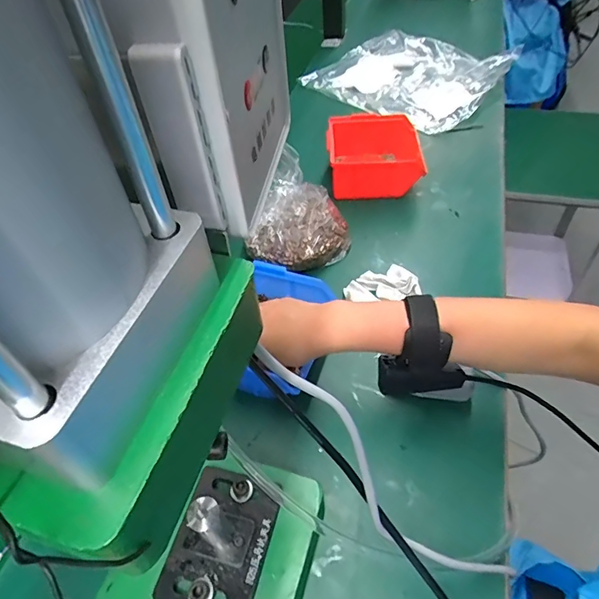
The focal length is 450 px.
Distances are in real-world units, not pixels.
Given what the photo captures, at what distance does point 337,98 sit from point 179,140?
815mm

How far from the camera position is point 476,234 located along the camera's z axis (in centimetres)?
57.0

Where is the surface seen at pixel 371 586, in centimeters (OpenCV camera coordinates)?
(5.5, 21.9, 34.2)

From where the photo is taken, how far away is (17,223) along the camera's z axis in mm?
77

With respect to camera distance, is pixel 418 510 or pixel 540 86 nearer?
pixel 418 510

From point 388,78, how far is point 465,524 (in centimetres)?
84.2

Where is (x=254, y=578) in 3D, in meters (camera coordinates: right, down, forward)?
(-0.031, 0.190, 0.306)

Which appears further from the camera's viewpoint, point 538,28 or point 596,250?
point 538,28

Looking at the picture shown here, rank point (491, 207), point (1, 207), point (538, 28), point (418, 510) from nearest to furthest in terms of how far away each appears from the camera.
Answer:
point (1, 207) → point (418, 510) → point (491, 207) → point (538, 28)

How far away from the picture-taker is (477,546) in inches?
14.05

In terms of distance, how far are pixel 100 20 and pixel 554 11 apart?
208.9cm

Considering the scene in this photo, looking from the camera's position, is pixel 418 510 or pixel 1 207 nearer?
pixel 1 207

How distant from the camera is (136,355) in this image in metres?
0.127

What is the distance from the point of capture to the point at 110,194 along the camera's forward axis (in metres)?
0.105

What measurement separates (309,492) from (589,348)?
22.8 centimetres

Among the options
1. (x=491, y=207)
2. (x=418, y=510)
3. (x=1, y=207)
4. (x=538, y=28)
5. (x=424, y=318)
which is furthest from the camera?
(x=538, y=28)

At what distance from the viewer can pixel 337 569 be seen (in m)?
0.349

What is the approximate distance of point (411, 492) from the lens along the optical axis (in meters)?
0.384

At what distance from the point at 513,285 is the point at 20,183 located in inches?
58.88

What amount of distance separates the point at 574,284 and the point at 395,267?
1.145 meters

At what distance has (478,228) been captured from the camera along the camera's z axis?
57.3cm

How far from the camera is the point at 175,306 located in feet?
0.454

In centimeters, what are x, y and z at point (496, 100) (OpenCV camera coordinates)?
(36.4, -36.7, 82.7)
